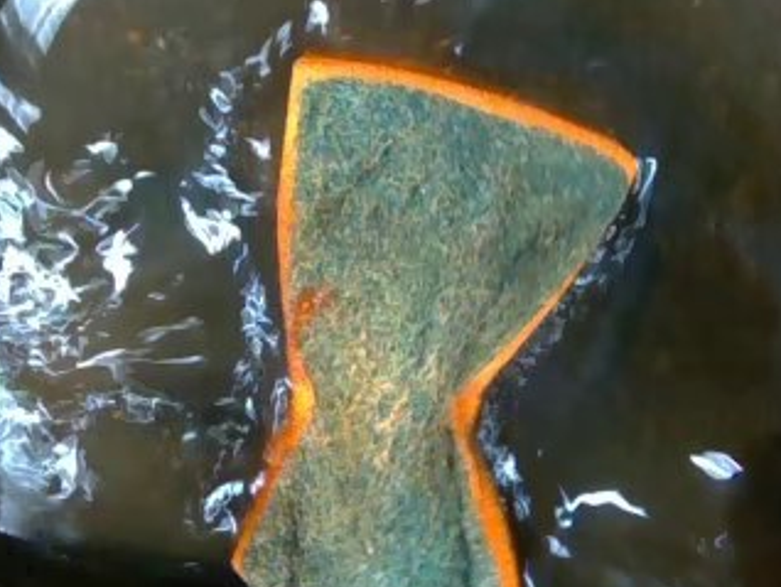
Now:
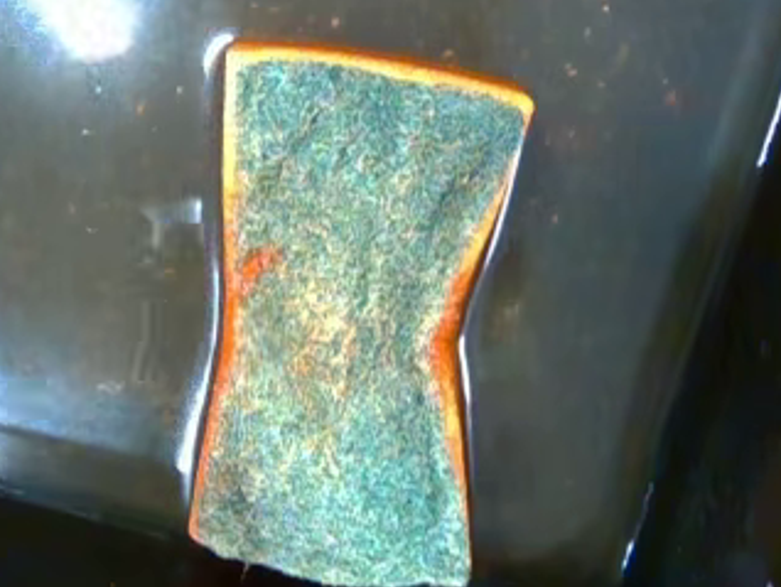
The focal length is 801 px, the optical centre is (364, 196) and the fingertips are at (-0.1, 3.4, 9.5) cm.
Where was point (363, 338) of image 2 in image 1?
[416, 403]
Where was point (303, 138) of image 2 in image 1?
[371, 171]
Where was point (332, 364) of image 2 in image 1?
[377, 430]
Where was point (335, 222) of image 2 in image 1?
[397, 269]
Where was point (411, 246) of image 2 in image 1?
[479, 305]
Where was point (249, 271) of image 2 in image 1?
[302, 312]
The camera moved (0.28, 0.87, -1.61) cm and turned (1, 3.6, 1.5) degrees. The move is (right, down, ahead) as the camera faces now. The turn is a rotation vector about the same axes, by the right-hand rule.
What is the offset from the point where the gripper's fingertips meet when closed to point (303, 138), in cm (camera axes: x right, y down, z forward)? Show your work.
Same point in image 1: (371, 171)
Lens distortion: small
Corrected for the turn = (371, 171) rotated by (-1, -3.6, -1.5) degrees = (320, 185)
Parallax in y = 185 - 138 = 47 px
Pixels from centre = 185 - 196 = -11 px
Depth = (focal length * move down - pixels from centre * move ahead) / parallax = (801 * 0.87 - (-11) * (-1.61)) / 47 = (696.87 - 17.71) / 47 = 679.16 / 47 = 14.5 cm
Right of the camera = (x - centre x) * depth / focal length = (303 - 364) * 14.5 / 801 = -1.1 cm
Down from the camera = (y - centre y) * depth / focal length = (138 - 196) * 14.5 / 801 = -1.0 cm
From the fingertips = (right, down, depth) - fingertips = (-1.1, -1.0, 14.5) - (-0.1, 3.4, 9.5) = (-1.0, -4.4, 5.0) cm
Would the fingertips close on that exact spot? no
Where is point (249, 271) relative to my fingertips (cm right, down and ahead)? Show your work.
Same point in image 1: (302, 312)
Lens distortion: small
Corrected for the turn = (302, 312) rotated by (-1, -3.6, -1.5) degrees = (254, 329)
Parallax in y = 329 - 271 = 58 px
Pixels from centre = 329 - 196 = 133 px
Depth = (focal length * move down - pixels from centre * move ahead) / parallax = (801 * 0.87 - 133 * (-1.61)) / 58 = (696.87 - (-214.13)) / 58 = 911 / 58 = 15.7 cm
Right of the camera = (x - centre x) * depth / focal length = (249 - 364) * 15.7 / 801 = -2.3 cm
Down from the camera = (y - centre y) * depth / focal length = (271 - 196) * 15.7 / 801 = 1.5 cm
From the fingertips = (right, down, depth) - fingertips = (-2.3, 1.5, 15.7) - (-0.1, 3.4, 9.5) = (-2.2, -1.9, 6.2) cm
Would the fingertips close on that exact spot? no
